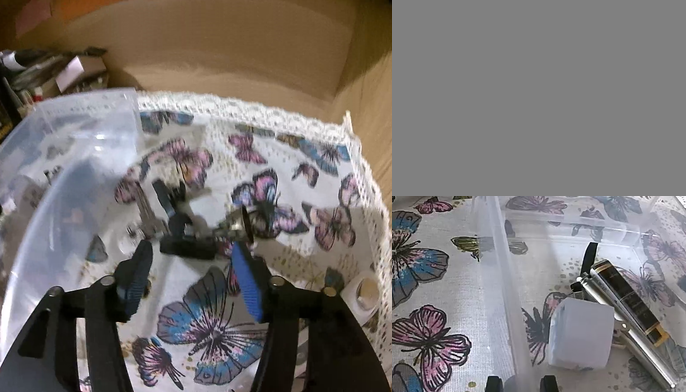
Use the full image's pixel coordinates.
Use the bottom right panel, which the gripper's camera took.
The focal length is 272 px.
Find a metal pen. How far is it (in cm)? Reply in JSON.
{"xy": [651, 360], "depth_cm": 17.0}
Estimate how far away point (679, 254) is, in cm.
19.3
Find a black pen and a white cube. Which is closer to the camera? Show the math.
Black pen: pixel (628, 305), depth ≈ 18.5 cm
White cube: pixel (582, 336), depth ≈ 14.1 cm
Compare the depths: 14.1 < 18.5
Answer: white cube
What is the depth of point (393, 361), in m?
0.144
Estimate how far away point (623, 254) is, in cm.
23.9
